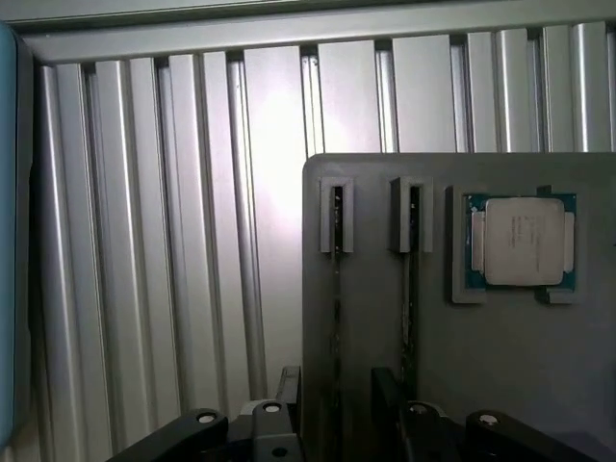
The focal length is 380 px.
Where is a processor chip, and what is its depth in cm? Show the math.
Pixel: (523, 241)
Opposite edges: (524, 197), (524, 286)
Size in the image = 286 − 197 = 89 px
Real size ≈ 4.2 cm
Distance from the camera = focal length × real size / size in the image = 380 × 4.2 / 89 = 17.9 cm
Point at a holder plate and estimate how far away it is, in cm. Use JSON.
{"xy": [481, 366], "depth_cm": 19.5}
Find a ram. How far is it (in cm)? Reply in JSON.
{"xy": [336, 290], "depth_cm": 19.0}
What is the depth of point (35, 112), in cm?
20.4
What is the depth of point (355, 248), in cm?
19.5
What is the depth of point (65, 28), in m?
0.207
